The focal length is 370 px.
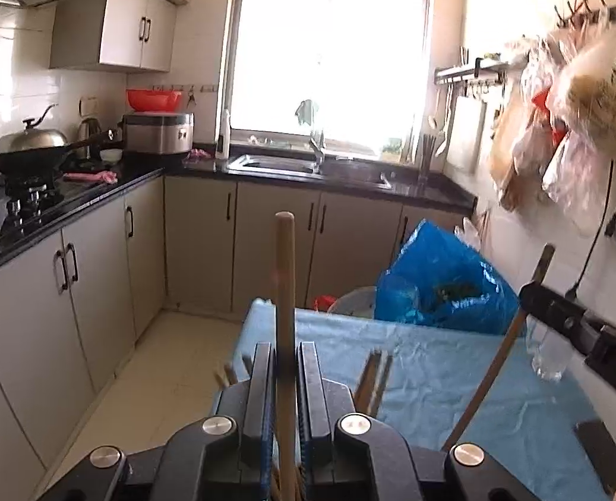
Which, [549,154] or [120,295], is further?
[120,295]

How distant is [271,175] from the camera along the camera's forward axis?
5.217ft

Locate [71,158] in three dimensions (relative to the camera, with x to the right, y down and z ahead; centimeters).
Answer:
(-113.8, -45.6, 146.1)

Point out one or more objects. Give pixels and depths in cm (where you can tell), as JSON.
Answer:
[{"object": "bright window", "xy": [331, 34]}, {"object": "wok", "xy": [34, 153], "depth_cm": 88.6}]

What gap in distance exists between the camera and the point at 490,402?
534 millimetres

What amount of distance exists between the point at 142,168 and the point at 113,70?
0.651 m

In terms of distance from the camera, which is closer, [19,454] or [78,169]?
[19,454]

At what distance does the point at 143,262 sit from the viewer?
1494 mm

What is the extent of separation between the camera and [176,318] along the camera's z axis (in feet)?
5.932

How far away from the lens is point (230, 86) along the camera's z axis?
2.010 m

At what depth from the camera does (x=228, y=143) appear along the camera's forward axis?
1.811 m

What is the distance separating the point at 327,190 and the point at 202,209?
0.578 metres

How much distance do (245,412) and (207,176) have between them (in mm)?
1600

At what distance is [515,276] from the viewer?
1.128 m

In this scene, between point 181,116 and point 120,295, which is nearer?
point 120,295

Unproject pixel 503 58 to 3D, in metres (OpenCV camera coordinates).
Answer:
(0.696, -0.674, 1.022)

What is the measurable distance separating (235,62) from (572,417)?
2.263 m

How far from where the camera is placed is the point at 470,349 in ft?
2.199
